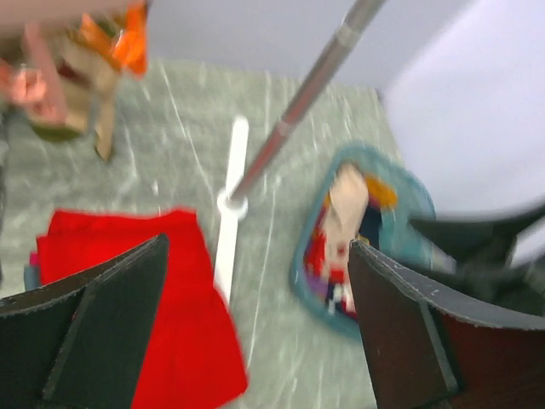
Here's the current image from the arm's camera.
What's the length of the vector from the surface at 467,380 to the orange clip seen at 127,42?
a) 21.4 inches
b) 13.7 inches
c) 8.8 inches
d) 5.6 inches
c

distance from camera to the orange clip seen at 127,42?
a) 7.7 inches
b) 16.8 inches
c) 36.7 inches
a

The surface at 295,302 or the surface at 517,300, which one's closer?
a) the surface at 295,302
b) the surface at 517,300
b

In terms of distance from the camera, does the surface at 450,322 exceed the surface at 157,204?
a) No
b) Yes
a

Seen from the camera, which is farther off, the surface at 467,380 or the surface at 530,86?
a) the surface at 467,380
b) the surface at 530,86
b

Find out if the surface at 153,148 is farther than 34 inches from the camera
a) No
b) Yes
a

